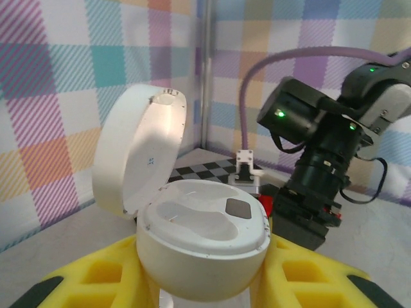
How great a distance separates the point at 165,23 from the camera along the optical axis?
2.259 feet

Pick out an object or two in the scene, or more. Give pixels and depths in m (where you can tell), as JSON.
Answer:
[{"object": "white charging case", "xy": [202, 234], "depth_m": 0.065}, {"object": "lid", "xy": [138, 151]}]

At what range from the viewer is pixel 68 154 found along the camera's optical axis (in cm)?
53.6

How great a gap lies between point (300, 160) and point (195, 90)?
63.3 cm

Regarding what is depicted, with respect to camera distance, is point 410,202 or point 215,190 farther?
point 410,202

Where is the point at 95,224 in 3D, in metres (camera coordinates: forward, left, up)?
(0.519, 0.219, -0.145)

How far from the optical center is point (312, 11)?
2.200 ft

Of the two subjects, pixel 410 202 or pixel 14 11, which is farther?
pixel 410 202

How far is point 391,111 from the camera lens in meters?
0.260

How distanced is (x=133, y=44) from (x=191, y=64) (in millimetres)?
256

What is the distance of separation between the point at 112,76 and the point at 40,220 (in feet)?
1.148

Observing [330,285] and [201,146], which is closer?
[330,285]

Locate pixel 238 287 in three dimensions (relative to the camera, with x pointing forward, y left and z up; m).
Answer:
(0.066, -0.010, -0.035)

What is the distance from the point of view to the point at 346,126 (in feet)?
0.967

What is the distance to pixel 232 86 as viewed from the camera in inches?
33.99

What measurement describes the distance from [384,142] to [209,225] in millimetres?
779

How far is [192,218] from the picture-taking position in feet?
0.238

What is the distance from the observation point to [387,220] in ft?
1.860
